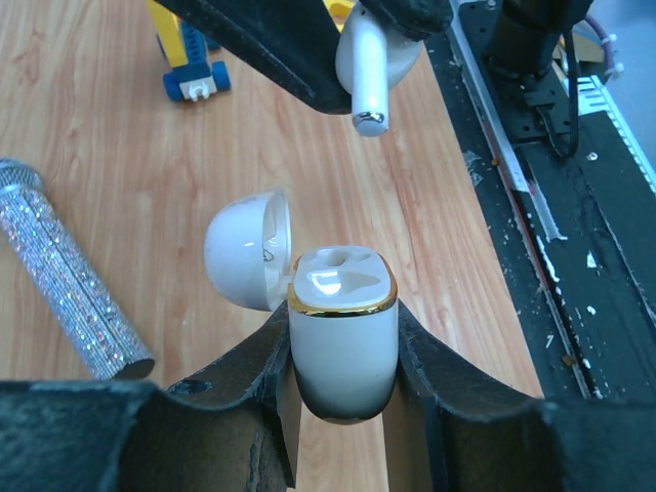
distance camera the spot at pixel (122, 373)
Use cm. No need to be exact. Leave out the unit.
31
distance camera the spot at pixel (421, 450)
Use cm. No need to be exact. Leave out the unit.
7
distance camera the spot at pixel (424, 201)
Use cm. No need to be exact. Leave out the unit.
39
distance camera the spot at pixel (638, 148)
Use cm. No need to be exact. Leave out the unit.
40
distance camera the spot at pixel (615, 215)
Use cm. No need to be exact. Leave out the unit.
37
